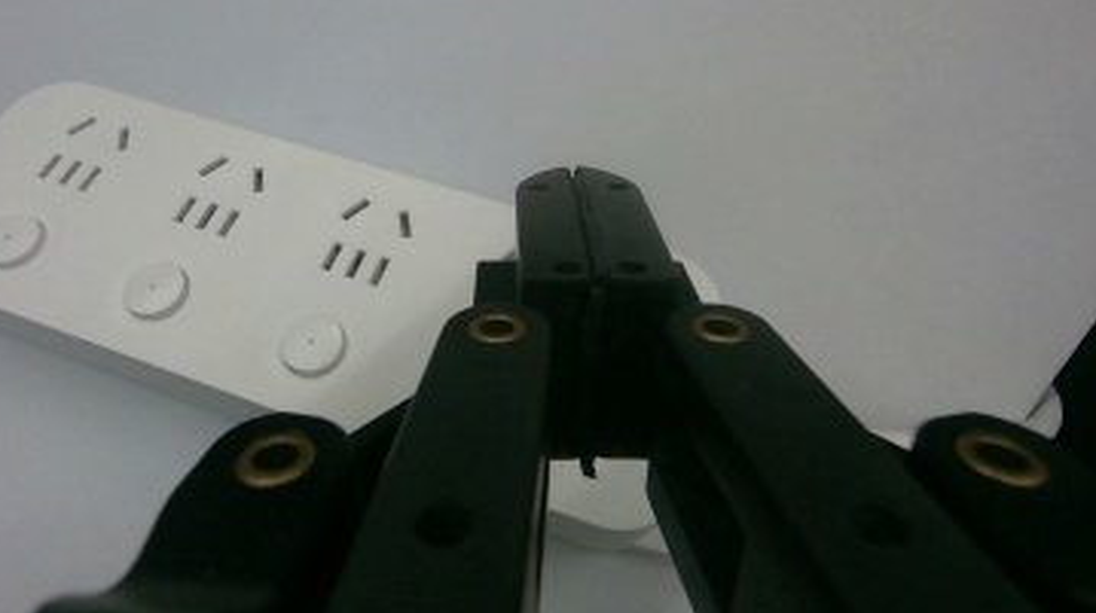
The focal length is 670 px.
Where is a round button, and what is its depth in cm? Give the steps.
Location: (160, 282)
Opposite edges: (126, 291), (187, 291)
Size in the image = 187 − 126 = 61 px
Physical size ≈ 1.5 cm
Depth = focal length × physical size ÷ size in the image = 670 × 1.5 ÷ 61 = 16.5 cm
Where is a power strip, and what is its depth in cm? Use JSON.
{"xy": [236, 263], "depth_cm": 16.4}
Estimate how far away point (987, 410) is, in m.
0.174
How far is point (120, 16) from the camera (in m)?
0.251
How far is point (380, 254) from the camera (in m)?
0.165
